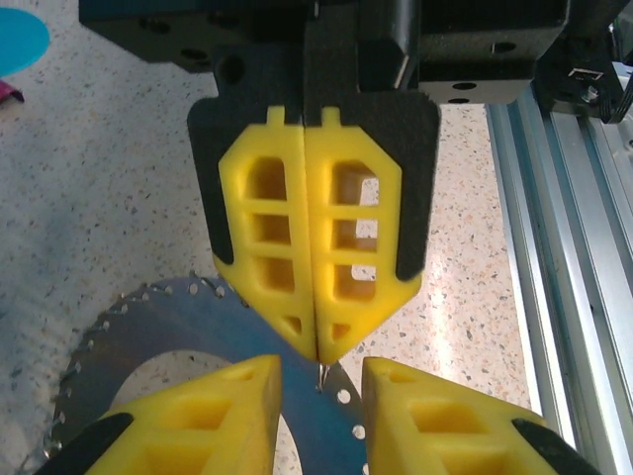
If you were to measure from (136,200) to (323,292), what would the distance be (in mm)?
178

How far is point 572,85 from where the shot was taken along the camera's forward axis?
0.30m

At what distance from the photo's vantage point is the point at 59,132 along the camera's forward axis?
9.60 inches

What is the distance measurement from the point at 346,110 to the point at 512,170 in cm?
24.0

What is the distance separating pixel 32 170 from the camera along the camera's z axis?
0.751 feet

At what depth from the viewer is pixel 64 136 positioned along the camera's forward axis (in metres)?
0.24

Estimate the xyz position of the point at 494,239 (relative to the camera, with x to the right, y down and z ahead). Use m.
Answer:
(0.111, 0.002, 0.240)

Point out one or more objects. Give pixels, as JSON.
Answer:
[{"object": "keyring", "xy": [188, 327]}]

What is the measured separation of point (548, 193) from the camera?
0.26m

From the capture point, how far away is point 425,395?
0.07 m

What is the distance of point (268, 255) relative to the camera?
0.295ft

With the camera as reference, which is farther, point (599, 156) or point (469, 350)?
point (599, 156)

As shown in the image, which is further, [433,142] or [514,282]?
[514,282]

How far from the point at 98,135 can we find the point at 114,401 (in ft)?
0.54

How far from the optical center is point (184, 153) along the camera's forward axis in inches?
9.69

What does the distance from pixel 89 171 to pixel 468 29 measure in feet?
0.75

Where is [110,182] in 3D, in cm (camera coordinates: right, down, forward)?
(-12.4, -3.3, 23.1)

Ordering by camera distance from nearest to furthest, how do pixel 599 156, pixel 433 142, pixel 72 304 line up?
1. pixel 433 142
2. pixel 72 304
3. pixel 599 156
